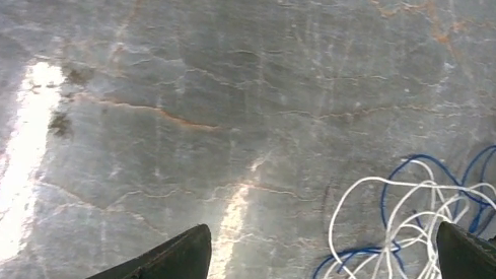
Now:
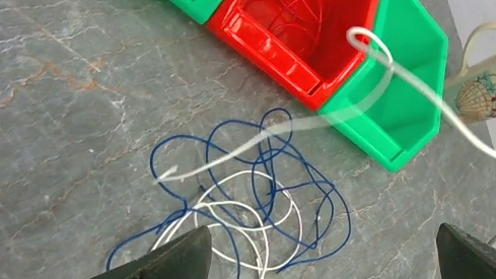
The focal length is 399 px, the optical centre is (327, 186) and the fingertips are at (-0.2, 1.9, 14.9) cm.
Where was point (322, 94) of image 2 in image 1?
out of view
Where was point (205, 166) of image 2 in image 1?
[463, 163]
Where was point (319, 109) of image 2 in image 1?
out of view
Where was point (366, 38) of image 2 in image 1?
out of view
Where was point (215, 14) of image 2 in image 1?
out of view
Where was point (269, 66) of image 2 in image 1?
out of view
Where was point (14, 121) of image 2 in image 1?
[381, 32]
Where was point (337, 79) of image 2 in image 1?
out of view
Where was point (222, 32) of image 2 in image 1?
out of view
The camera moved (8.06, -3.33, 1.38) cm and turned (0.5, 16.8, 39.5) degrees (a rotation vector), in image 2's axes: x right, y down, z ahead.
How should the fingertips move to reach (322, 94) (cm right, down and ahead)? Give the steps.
In image 1: out of view, so can't triangulate
Depth by eye ≈ 36.0 cm
Right of the camera = (x - centre x) × depth / focal length = (322 - 327) × 36.0 / 399 = -0.5 cm
Down from the camera = (y - centre y) × depth / focal length = (94 - 186) × 36.0 / 399 = -8.3 cm
Offset = (right, down, depth) - fingertips = (-0.5, -8.3, 36.0) - (-0.2, 1.9, 14.9) = (-0.3, -10.2, 21.1) cm
Between the fingers? no
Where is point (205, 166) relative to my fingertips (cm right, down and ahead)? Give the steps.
In image 1: (463, 163)
Lens distortion: small
Without the rotation = (463, 163) rotated by (-0.5, -16.8, -39.5) degrees = (308, 127)
Disparity in x = 308 - 205 = 103 px
Pixels from centre = 308 - 327 = -19 px
Depth = (focal length × move right - pixels from centre × move ahead) / disparity = (399 × 8.06 - (-19) × 1.38) / 103 = (3215.94 - (-26.22)) / 103 = 3242.16 / 103 = 31.5 cm
Right of the camera = (x - centre x) × depth / focal length = (205 - 327) × 31.5 / 399 = -9.6 cm
Down from the camera = (y - centre y) × depth / focal length = (166 - 186) × 31.5 / 399 = -1.6 cm
Offset = (right, down, depth) - fingertips = (-9.6, -1.6, 31.5) - (-0.2, 1.9, 14.9) = (-9.4, -3.5, 16.6) cm
Between the fingers? no
